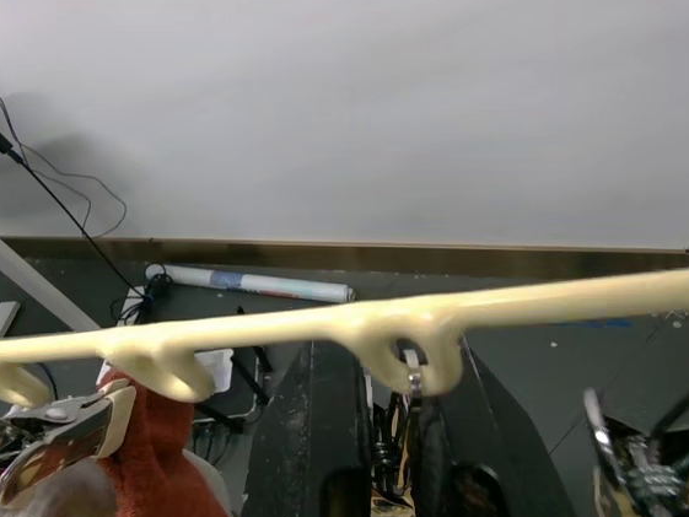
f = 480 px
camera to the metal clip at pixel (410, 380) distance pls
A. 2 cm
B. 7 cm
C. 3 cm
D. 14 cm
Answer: B
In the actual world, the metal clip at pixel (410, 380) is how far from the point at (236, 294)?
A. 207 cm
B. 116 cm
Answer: B
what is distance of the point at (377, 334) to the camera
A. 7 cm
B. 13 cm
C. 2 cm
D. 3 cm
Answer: A
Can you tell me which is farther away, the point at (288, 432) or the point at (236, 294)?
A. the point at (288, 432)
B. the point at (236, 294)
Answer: B
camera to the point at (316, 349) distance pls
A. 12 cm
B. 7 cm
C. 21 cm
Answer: B
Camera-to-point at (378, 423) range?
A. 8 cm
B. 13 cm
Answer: A
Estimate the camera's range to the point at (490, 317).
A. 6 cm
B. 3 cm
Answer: A
